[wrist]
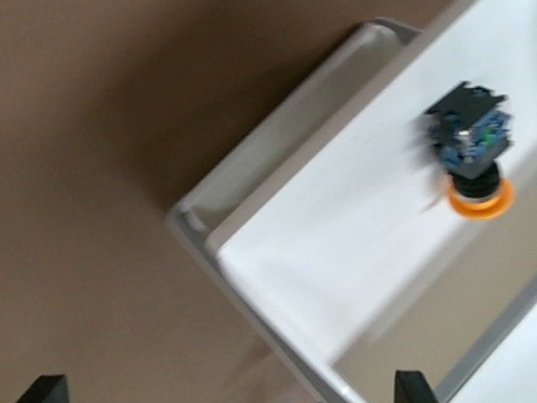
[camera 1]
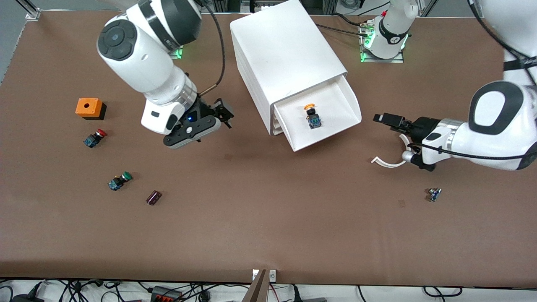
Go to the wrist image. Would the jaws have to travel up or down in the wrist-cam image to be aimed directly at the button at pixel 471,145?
Up.
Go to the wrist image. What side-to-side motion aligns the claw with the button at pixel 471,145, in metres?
0.140 m to the right.
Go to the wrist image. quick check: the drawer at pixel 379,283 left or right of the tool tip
Right.
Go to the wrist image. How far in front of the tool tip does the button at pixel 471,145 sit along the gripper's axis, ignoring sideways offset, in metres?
About 0.196 m.
